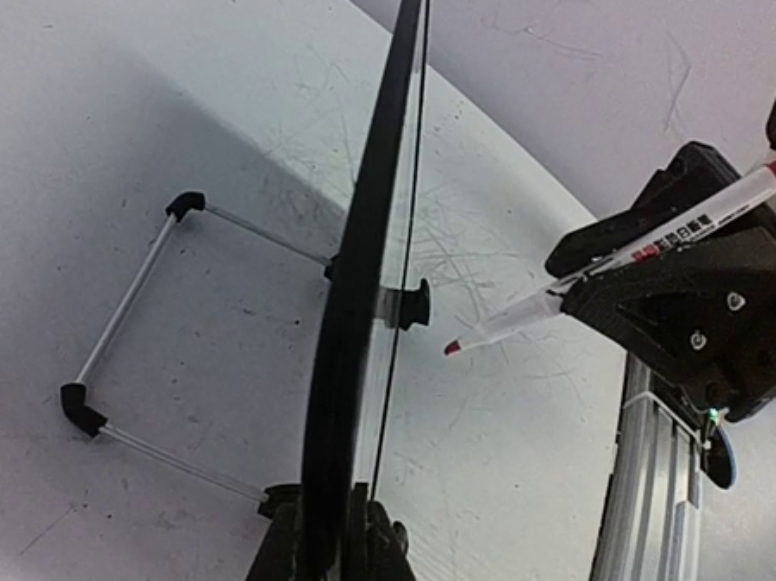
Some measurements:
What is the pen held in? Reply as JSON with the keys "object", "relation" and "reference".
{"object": "pen", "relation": "in", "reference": "black gripper"}
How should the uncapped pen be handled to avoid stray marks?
Hold it by its barrel and keep the exposed tip from touching anything you don't want marked.
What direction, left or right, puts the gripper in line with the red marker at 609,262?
Right
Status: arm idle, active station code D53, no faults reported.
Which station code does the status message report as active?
Station code D53
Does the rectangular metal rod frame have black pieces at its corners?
Yes, black pieces join the metal rods at the corners.
